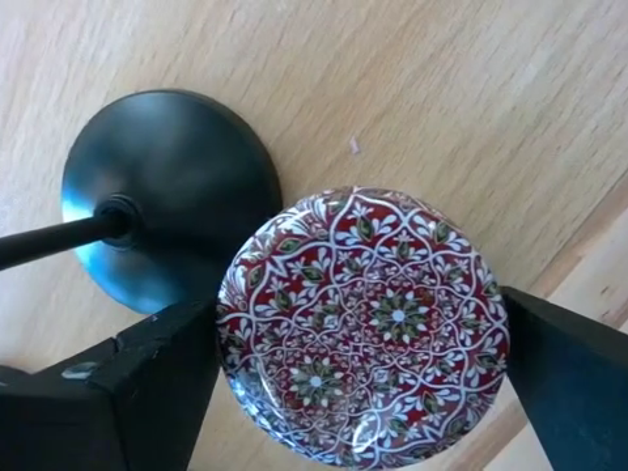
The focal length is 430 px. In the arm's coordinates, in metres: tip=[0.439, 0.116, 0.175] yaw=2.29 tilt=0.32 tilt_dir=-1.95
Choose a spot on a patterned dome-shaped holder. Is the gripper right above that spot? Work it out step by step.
Patterned dome-shaped holder: pixel (364, 327)
Where the gripper would land: (361, 313)
Error right in the image ≈ 0.001 m
Error up in the image ≈ 0.002 m
Image right, in the arm's axes = (cos(yaw), sin(yaw)) = (cos(2.29), sin(2.29)) = (-0.659, 0.752)
Image up, in the arm's axes = (-sin(yaw), cos(yaw)) = (-0.752, -0.659)
Move = error right * image right + error up * image up = 0.001 * (-0.659, 0.752) + 0.002 * (-0.752, -0.659) = (-0.002, -0.001) m
New position = tip + move = (0.439, 0.116) + (-0.002, -0.001) = (0.437, 0.115) m
Length of the move = sqrt((-0.002)^2 + (-0.001)^2) = 0.002 m
Lined up (within 0.02 m)? 0.002 < 0.02, so yes
